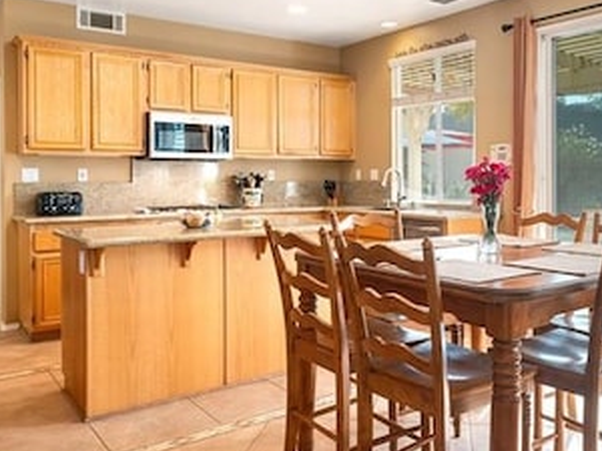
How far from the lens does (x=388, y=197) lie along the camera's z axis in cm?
591

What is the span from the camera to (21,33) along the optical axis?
5107 millimetres

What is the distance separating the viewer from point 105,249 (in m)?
3.16

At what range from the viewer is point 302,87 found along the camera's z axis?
20.1 feet

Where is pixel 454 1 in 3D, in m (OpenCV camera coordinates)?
(1.31, -1.91, 4.67)

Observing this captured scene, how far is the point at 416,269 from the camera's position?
5.42ft

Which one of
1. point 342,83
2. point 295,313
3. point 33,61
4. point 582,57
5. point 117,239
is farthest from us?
point 342,83

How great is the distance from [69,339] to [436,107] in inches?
142

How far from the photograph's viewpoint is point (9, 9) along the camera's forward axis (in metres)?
5.04

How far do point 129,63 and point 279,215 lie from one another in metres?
1.90

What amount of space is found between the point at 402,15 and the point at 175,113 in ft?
7.39

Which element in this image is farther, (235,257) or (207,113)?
(207,113)

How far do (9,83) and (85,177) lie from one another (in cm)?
95

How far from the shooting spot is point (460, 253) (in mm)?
2429

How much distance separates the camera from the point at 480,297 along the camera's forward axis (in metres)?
1.67

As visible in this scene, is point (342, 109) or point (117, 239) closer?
point (117, 239)

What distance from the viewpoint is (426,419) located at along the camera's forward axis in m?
2.38

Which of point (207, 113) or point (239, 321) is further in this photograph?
point (207, 113)

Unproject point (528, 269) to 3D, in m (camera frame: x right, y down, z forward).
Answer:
(0.81, 0.15, 1.97)

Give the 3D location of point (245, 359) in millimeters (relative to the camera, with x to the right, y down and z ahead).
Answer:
(-293, 780, 3643)

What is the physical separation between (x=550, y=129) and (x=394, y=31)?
2141 millimetres

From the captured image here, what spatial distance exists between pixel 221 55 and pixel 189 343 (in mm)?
3483

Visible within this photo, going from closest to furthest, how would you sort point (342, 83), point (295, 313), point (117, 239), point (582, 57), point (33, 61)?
point (295, 313) → point (117, 239) → point (582, 57) → point (33, 61) → point (342, 83)
